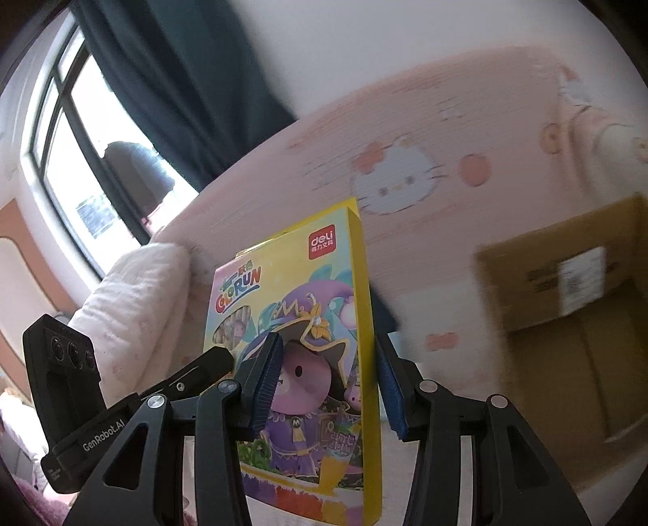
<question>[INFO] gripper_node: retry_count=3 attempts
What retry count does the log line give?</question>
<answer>The log line gives a retry count of 3 attempts.</answer>
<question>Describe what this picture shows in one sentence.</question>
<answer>A black gripper holds a colourful cartoon box above a pink Hello Kitty bedspread, with an open cardboard box to the right and a dark-curtained window to the left.</answer>
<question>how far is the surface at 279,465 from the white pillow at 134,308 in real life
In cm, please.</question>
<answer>about 59 cm</answer>
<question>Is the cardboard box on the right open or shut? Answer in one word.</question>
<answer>Open</answer>
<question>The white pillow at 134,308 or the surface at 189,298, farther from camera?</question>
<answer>the surface at 189,298</answer>
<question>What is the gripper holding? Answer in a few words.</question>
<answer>A colourful cartoon box with yellow edges</answer>
